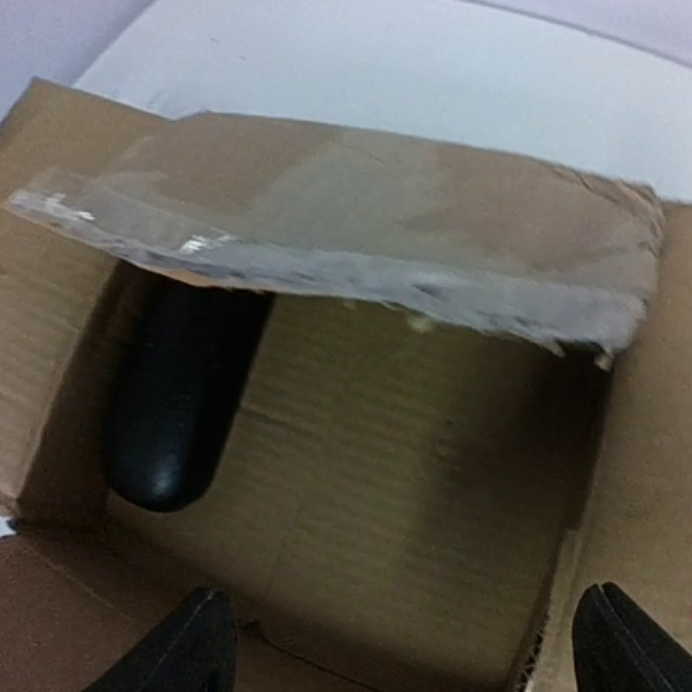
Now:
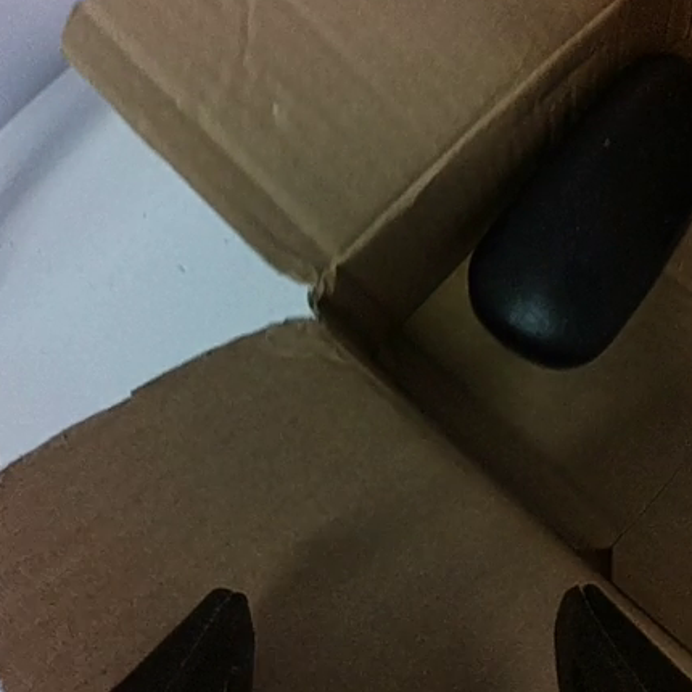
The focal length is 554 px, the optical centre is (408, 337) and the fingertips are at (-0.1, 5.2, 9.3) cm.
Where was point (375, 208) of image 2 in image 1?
[21, 458]
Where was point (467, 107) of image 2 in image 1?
[47, 373]
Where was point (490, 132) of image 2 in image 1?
[69, 380]
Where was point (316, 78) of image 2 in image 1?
out of view
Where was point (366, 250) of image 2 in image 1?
[29, 483]
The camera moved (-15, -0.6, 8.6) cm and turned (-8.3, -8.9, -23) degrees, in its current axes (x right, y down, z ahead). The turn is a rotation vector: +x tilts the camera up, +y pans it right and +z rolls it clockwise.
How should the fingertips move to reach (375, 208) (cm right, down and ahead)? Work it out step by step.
In image 1: (21, 458)
Lens distortion: too large to triangulate
Depth by eye ≈ 17.3 cm
Right of the camera = (x − centre x) × depth ÷ focal length = (375 − 408) × 17.3 ÷ 554 = -1.0 cm
Down from the camera = (y − centre y) × depth ÷ focal length = (208 − 337) × 17.3 ÷ 554 = -4.0 cm
From the fingertips = (right, down, depth) − fingertips = (-1.0, -4.0, 17.3) − (-0.1, 5.2, 9.3) = (-0.9, -9.2, 8.0) cm
Between the fingers? no
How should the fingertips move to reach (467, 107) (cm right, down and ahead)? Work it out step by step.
In image 1: (47, 373)
Lens distortion: too large to triangulate
Depth by eye ≈ 17.4 cm
Right of the camera ≈ 2.0 cm
Down from the camera ≈ -7.7 cm
From the fingertips = (right, down, depth) − fingertips = (2.0, -7.7, 17.4) − (-0.1, 5.2, 9.3) = (2.1, -12.9, 8.1) cm
Between the fingers? no
